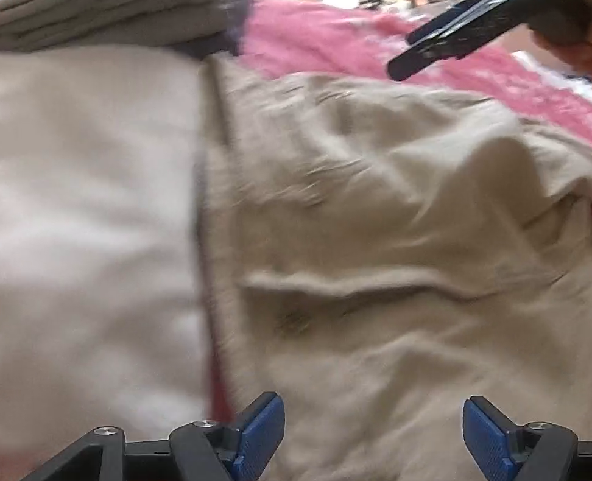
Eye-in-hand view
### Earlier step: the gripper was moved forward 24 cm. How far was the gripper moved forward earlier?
24 cm

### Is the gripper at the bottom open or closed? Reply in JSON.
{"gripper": "open"}

### Between the point at (38, 237) and the khaki trousers at (433, 262), what's the distance? Tell me briefly.
Roughly 22.1cm in a straight line.

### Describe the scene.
A rumpled khaki cloth item lies beside a smooth off-white one, with pink and white fabric behind them. A greyish folded stack sits at the top left. Two gripper fingers show at the bottom edge, and part of another dark gripper-like tool reaches in at the top right.

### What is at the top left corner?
a stack of greyish folded cloth

